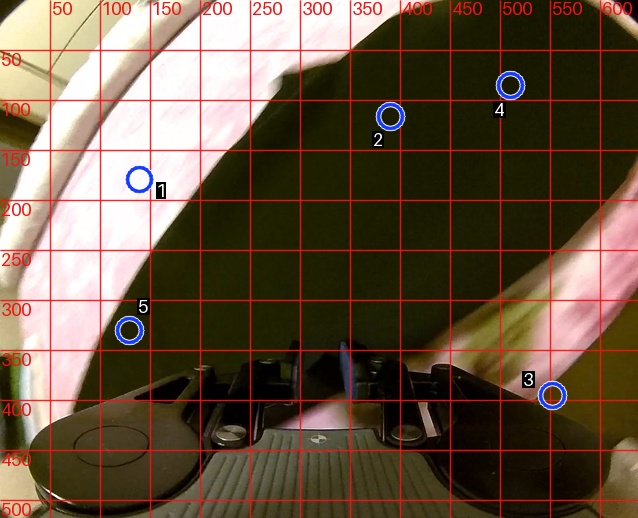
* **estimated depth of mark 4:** 4.9 inches
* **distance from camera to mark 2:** 5.8 inches
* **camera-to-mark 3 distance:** 4.8 inches
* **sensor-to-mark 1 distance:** 11.1 inches
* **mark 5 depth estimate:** 9.8 inches
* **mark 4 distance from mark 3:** 7.5 inches
